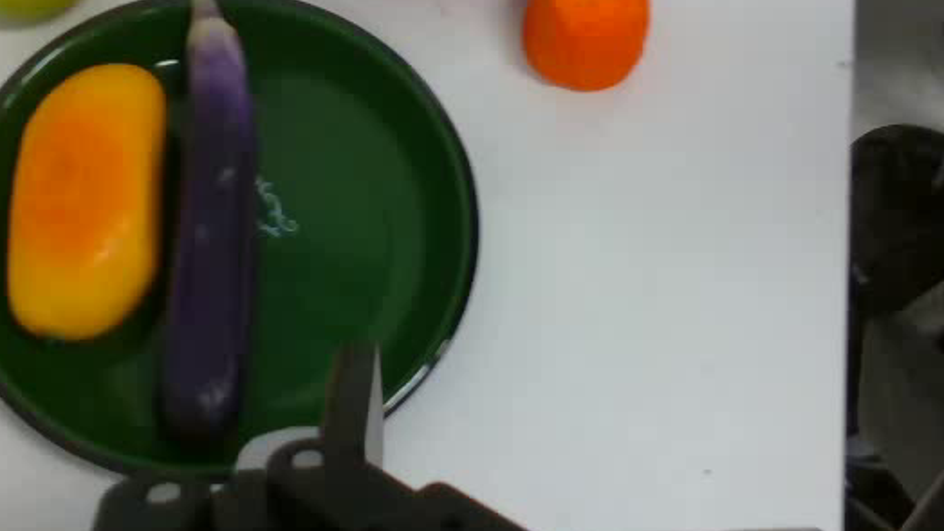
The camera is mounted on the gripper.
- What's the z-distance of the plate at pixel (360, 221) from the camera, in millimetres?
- 492 millimetres
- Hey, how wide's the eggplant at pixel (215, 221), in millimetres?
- 32 millimetres
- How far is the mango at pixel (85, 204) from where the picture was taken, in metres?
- 0.439 metres
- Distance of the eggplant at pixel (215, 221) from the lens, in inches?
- 17.6 inches
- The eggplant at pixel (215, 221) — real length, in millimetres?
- 182 millimetres
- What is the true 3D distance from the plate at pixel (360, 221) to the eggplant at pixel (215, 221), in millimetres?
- 72 millimetres
